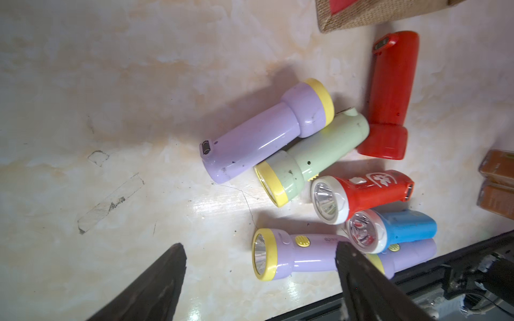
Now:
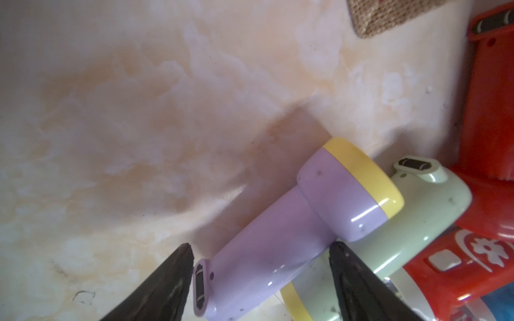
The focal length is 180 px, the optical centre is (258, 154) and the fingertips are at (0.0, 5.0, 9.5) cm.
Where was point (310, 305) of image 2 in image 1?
[276, 168]
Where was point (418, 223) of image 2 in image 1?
[340, 133]
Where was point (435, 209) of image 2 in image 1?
[349, 127]
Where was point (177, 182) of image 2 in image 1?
[202, 82]
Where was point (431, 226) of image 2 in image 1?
[347, 138]
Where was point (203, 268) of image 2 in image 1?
[208, 141]
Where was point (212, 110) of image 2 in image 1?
[236, 43]
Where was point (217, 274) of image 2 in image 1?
[219, 142]
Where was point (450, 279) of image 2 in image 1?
[359, 188]
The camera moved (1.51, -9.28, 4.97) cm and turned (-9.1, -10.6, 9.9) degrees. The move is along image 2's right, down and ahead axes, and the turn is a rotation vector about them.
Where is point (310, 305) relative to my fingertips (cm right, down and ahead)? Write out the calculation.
Match in image 1: (276, 168)
Lens distortion: small
Corrected for the turn = (276, 168) rotated by (9.1, 10.6, -9.9) degrees = (310, 133)
Parallax in y = 133 - 305 = -172 px
Pixels from centre = 133 - 154 = -21 px
Depth = (focal length * move down - pixels from centre * move ahead) / parallax = (180 * (-9.28) - (-21) * 4.97) / (-172) = (-1670.4 - (-104.37)) / (-172) = -1566.03 / (-172) = 9.1 cm
Right of the camera ≈ 2.6 cm
Down from the camera ≈ 7.2 cm
From the fingertips = (right, down, depth) - fingertips = (2.6, 7.2, 9.1) - (0.0, 5.0, 9.5) = (2.6, 2.2, -0.4) cm
Would closing now pinch that exact spot? maybe
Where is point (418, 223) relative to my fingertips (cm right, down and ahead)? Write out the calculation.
Match in image 1: (340, 133)
Lens distortion: small
Corrected for the turn = (340, 133) rotated by (9.1, 10.6, -9.9) degrees = (380, 80)
Parallax in y = 80 - 223 = -143 px
Pixels from centre = 80 - 154 = -74 px
Depth = (focal length * move down - pixels from centre * move ahead) / parallax = (180 * (-9.28) - (-74) * 4.97) / (-143) = (-1670.4 - (-367.78)) / (-143) = -1302.62 / (-143) = 9.1 cm
Right of the camera ≈ 8.1 cm
Down from the camera ≈ 3.3 cm
From the fingertips = (right, down, depth) - fingertips = (8.1, 3.3, 9.1) - (0.0, 5.0, 9.5) = (8.1, -1.7, -0.4) cm
Would closing now pinch that exact spot? no
